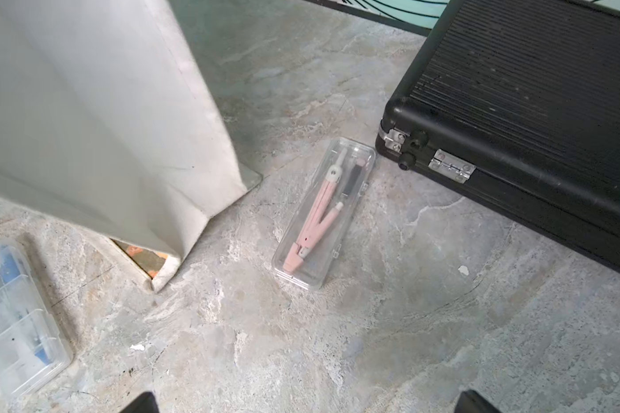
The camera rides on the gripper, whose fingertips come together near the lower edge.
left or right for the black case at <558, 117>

Right.

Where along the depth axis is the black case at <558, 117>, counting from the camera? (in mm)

238 millimeters.

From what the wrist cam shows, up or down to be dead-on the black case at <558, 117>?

Up.

